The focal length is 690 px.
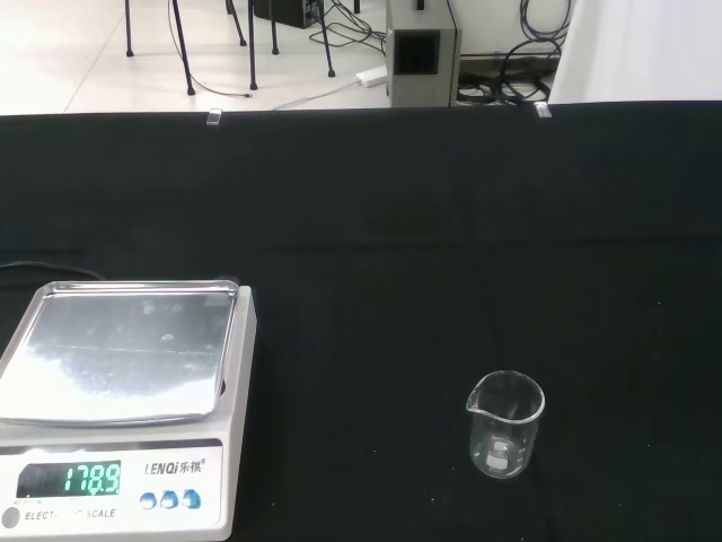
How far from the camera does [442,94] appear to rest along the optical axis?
223.6cm

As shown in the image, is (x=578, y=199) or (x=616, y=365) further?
(x=578, y=199)

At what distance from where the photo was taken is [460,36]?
7.036 ft

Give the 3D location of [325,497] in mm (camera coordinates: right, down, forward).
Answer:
(-31, 180, 552)

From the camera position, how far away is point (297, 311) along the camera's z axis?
71.5cm

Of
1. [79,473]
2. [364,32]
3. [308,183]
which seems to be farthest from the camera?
[364,32]

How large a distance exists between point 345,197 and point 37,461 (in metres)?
0.479

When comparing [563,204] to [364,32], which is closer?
[563,204]

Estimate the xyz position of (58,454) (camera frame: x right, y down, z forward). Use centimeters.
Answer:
(-23.2, 13.9, 52.8)

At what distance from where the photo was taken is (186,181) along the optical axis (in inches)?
35.49

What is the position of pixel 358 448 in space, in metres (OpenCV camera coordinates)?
(-0.005, 0.150, 0.586)

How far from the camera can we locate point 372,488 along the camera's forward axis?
55.8cm

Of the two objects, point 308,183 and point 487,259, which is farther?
point 308,183

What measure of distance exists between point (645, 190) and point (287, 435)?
57.5 centimetres

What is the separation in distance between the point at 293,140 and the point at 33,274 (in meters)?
0.395

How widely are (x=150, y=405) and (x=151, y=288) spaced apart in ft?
0.456

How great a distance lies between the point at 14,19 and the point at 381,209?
3039 millimetres

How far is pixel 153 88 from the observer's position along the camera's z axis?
2660 mm

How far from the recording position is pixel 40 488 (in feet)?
1.691

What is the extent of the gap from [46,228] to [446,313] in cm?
48.1

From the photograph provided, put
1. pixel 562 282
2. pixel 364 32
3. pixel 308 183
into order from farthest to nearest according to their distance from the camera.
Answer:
pixel 364 32
pixel 308 183
pixel 562 282

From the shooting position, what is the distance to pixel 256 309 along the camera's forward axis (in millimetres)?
716

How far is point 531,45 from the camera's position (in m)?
2.608
